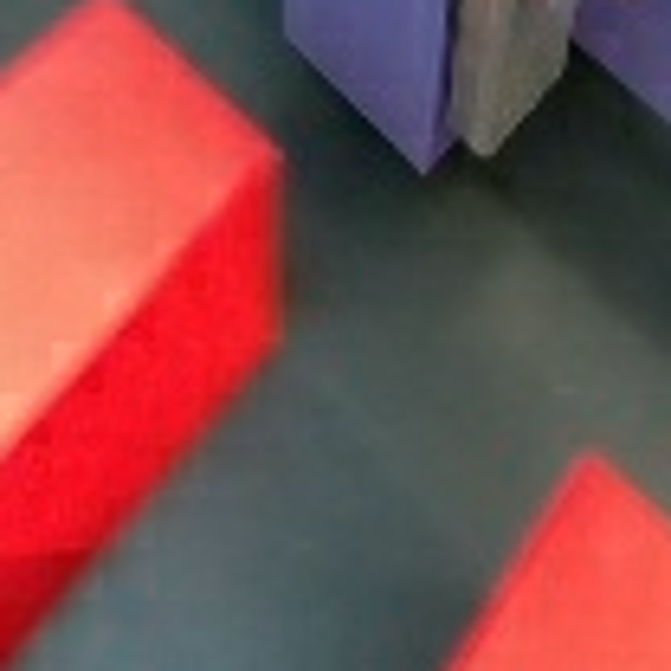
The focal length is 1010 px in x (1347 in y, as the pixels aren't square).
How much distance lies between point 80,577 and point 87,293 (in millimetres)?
32

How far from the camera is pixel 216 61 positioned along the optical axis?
0.164 meters

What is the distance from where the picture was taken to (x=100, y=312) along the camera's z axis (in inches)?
4.20

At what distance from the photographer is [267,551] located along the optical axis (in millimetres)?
130

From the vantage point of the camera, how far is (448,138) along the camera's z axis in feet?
0.517

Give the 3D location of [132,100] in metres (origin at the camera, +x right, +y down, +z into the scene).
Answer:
(-0.024, -0.021, 0.119)

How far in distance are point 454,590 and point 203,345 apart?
39 millimetres

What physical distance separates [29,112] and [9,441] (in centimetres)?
3.2

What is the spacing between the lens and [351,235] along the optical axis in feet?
0.493

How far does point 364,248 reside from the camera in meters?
0.150

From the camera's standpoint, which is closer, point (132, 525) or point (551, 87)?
point (132, 525)

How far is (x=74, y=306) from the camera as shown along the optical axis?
0.351 ft

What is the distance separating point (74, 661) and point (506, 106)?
0.268 ft

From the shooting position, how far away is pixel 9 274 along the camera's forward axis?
108 mm

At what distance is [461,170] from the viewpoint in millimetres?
156

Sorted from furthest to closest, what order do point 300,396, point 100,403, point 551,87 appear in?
point 551,87, point 300,396, point 100,403

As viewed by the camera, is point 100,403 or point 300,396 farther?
point 300,396

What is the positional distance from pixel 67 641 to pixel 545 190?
0.084 metres

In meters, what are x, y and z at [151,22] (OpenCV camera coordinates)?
(-0.031, -0.039, 0.167)

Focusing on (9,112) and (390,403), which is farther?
(390,403)

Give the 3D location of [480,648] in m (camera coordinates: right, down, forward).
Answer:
(0.013, 0.021, 0.094)

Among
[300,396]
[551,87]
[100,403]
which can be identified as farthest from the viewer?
[551,87]
